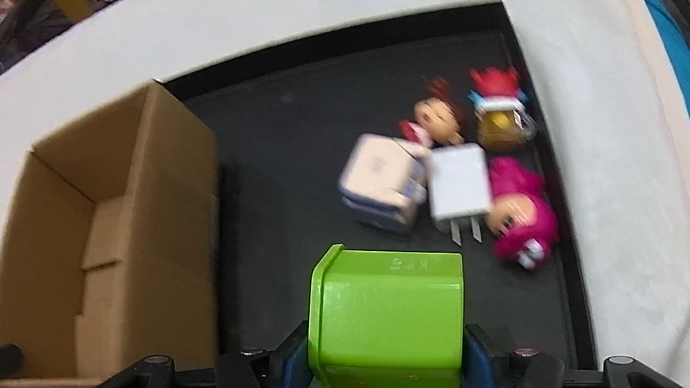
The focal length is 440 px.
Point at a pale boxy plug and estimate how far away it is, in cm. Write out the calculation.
Pixel: (458, 182)
Edges: (430, 196), (490, 191)
Size in pixels = √((490 − 430)² + (196 − 191)²) = 60 px
Real size ≈ 3.6 cm
Distance from the camera = focal length × real size / size in pixels = 440 × 3.6 / 60 = 26.4 cm
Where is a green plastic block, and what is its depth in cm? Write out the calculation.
Pixel: (385, 319)
Edges: (308, 319), (463, 324)
Size in pixels = √((463 − 308)² + (324 − 319)²) = 155 px
Real size ≈ 4.3 cm
Distance from the camera = focal length × real size / size in pixels = 440 × 4.3 / 155 = 12.2 cm
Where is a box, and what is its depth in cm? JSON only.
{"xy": [101, 238], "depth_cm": 30.4}
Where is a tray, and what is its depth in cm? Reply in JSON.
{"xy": [272, 191], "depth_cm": 31.0}
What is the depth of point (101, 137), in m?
0.27
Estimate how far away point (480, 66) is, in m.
0.32
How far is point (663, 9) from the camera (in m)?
0.31
